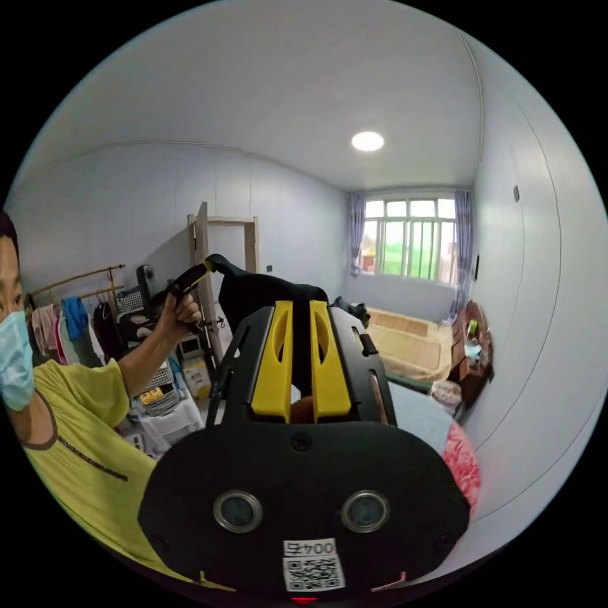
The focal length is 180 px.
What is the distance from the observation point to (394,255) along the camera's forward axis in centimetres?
357.3

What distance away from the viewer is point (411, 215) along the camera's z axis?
10.170ft

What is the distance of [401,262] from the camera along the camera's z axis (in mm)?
3489

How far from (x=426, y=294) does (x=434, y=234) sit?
50.78 inches

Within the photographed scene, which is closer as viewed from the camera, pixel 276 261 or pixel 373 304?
pixel 276 261

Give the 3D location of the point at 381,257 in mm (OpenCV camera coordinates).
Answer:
(1831, -1208, 3771)

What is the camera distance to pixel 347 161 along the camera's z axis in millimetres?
2319

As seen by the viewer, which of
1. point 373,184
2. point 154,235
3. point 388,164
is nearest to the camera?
point 154,235

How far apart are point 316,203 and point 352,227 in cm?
129.8

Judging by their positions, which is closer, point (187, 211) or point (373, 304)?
point (187, 211)

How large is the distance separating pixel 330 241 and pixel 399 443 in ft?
13.185

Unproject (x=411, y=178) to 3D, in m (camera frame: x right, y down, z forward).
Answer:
(2.085, -2.517, 2.449)

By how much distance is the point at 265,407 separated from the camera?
6.0 cm

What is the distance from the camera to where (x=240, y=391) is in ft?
0.213

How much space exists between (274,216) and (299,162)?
3.690 feet

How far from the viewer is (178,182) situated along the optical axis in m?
1.435

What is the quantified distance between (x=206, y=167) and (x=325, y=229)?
2.535 meters

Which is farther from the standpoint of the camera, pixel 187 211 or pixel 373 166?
pixel 373 166

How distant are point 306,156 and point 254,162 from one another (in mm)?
848

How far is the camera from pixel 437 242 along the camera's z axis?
9.393 ft

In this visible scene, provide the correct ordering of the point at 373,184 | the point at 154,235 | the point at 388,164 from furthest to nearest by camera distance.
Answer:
the point at 373,184, the point at 388,164, the point at 154,235

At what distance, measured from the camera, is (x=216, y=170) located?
5.587 feet

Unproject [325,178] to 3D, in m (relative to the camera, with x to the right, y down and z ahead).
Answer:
(0.473, -2.727, 3.069)
